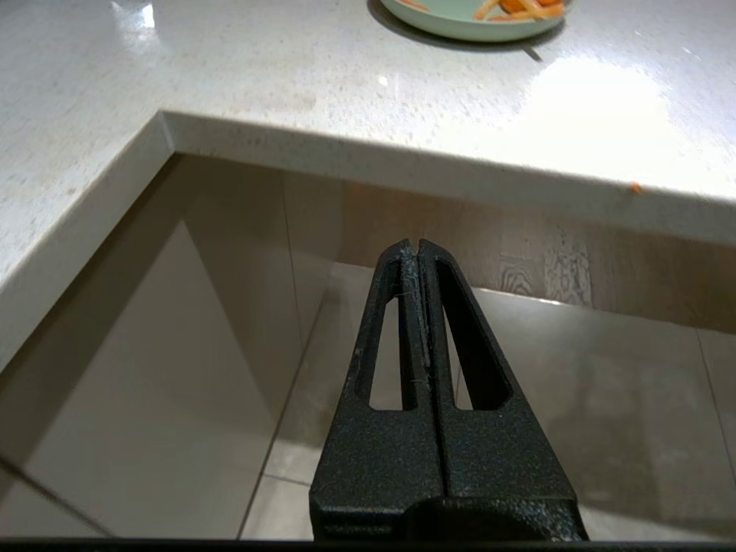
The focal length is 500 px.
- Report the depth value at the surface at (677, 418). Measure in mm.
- 1148 millimetres
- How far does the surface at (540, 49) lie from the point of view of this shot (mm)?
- 443 millimetres
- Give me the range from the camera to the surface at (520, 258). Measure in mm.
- 1474 millimetres
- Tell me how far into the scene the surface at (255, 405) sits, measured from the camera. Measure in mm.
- 828 millimetres
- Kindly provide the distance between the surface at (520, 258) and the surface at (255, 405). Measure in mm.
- 946 millimetres
